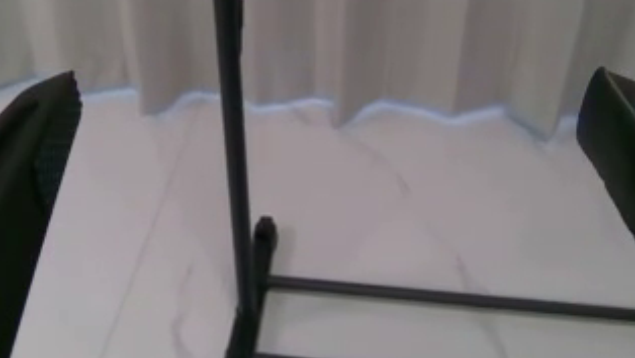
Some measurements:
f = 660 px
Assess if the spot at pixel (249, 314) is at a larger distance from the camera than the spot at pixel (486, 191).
no
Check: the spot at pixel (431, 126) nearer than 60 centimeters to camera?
no
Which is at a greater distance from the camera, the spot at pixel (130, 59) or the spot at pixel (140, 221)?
It's the spot at pixel (130, 59).
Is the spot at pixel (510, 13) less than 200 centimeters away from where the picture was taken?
yes
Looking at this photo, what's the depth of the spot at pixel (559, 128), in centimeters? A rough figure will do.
I'd estimate 139 centimeters.
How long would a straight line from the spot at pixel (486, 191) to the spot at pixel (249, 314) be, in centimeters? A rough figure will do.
Approximately 54 centimeters.
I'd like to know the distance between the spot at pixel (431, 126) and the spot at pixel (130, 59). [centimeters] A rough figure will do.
Around 65 centimeters.
